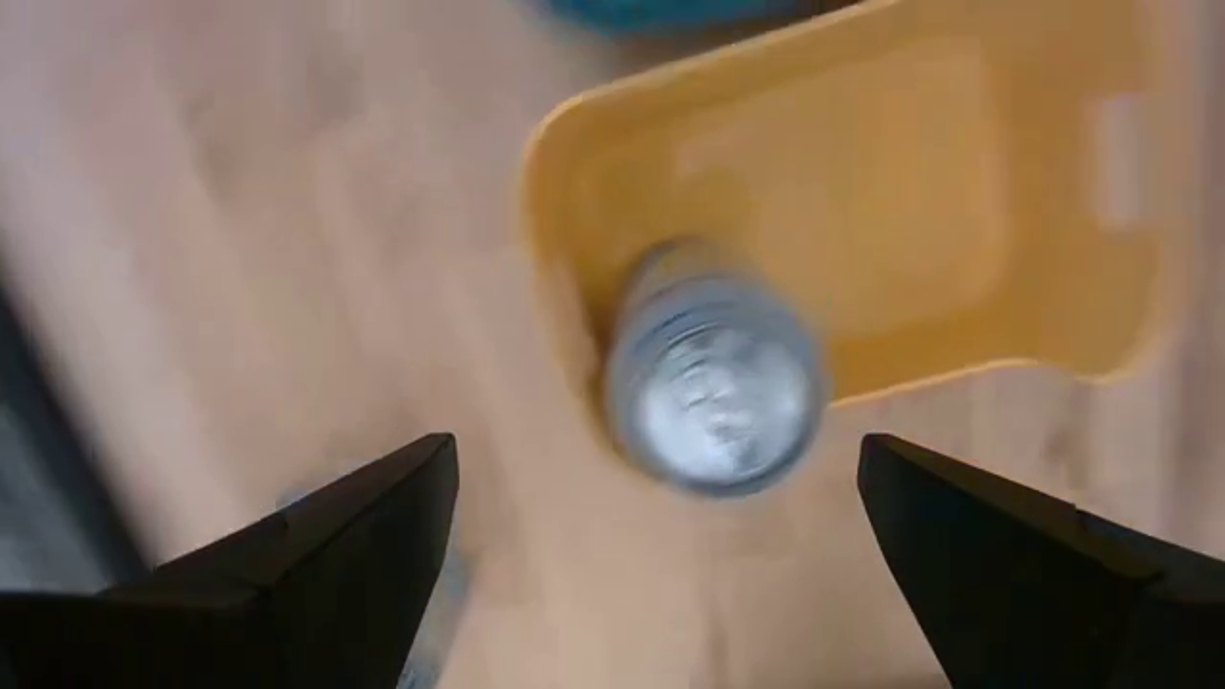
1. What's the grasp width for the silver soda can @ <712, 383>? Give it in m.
0.062 m
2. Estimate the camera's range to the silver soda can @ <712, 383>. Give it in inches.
6.7 in
